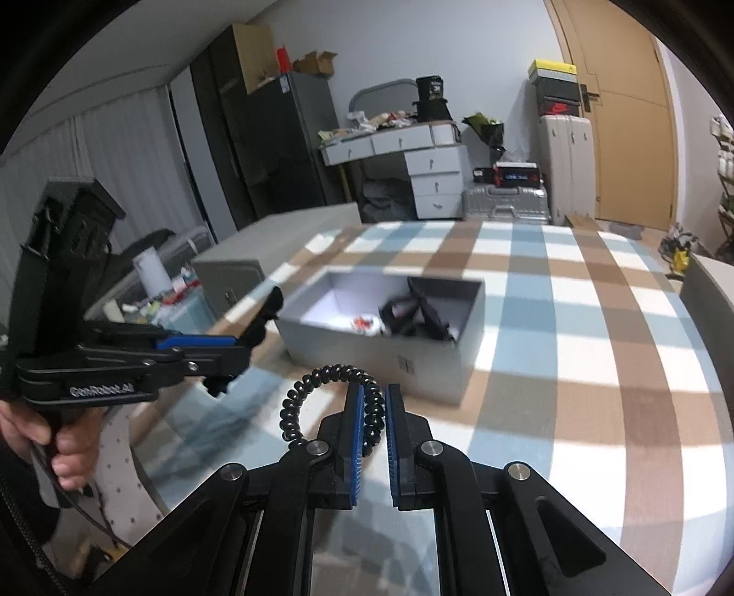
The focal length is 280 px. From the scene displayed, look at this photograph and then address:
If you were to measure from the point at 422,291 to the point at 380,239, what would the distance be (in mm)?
329

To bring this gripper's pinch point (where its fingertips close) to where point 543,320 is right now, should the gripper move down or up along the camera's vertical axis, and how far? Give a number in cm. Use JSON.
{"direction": "up", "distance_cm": 3.5}

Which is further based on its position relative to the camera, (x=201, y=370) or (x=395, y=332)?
(x=395, y=332)

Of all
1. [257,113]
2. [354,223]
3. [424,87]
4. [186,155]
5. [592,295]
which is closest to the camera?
[592,295]

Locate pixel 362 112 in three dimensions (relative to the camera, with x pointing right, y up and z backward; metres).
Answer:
(-0.083, 1.399, -1.548)

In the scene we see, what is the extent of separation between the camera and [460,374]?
18.8 centimetres

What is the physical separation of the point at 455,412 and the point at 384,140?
1763mm

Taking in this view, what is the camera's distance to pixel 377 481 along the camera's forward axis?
0.174 meters

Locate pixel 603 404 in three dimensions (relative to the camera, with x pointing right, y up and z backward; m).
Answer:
(0.185, -0.069, -0.167)

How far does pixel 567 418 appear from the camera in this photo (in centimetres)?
17.1

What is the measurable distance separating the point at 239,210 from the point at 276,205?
1.989 ft

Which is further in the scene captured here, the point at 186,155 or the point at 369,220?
the point at 186,155

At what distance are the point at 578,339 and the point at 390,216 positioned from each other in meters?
1.857

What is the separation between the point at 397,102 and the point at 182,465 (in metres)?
2.257

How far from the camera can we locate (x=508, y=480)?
6.0cm

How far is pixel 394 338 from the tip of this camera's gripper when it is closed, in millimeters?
73

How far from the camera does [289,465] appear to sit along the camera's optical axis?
0.224 ft

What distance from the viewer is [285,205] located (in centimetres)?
217.3

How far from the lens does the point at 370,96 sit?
65.21 inches

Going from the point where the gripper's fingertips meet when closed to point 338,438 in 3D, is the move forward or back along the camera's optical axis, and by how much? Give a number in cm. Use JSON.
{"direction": "back", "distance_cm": 4.6}

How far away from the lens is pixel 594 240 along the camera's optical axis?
392 millimetres

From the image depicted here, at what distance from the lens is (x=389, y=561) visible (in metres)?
0.123

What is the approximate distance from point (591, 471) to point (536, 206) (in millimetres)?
1396

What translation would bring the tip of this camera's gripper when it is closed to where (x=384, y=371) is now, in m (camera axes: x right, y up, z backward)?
(0.007, -0.005, -0.095)

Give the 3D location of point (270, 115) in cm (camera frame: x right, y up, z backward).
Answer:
(-79.7, 156.1, -164.8)

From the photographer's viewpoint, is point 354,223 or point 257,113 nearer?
point 354,223

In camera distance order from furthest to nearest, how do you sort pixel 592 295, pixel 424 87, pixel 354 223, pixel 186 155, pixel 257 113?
pixel 186 155 → pixel 257 113 → pixel 424 87 → pixel 354 223 → pixel 592 295
